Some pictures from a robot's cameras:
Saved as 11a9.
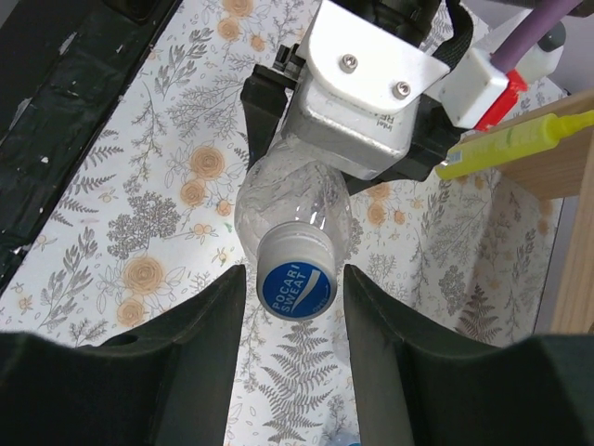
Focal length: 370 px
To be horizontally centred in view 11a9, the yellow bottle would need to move left.
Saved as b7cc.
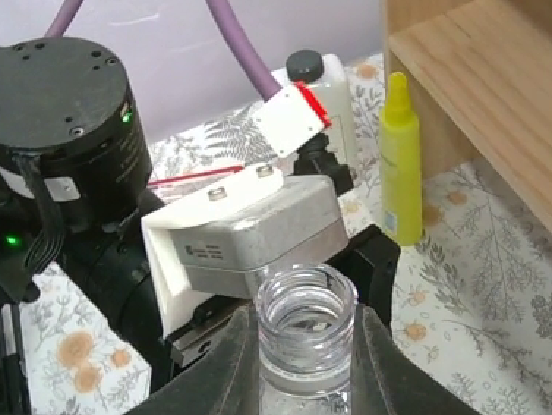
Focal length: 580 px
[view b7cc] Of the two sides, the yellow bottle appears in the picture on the right.
